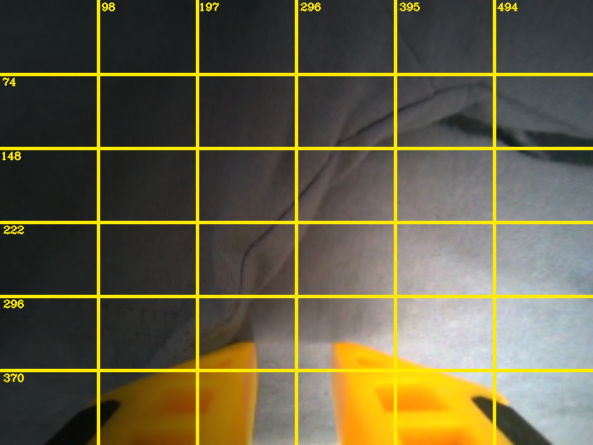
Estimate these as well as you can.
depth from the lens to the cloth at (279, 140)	7.9 centimetres
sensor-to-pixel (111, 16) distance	6.9 centimetres
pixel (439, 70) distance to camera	7.8 centimetres
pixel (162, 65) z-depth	7.3 centimetres
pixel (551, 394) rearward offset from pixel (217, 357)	4.0 centimetres
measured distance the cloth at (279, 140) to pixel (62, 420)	10.0 centimetres
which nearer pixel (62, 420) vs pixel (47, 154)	pixel (47, 154)
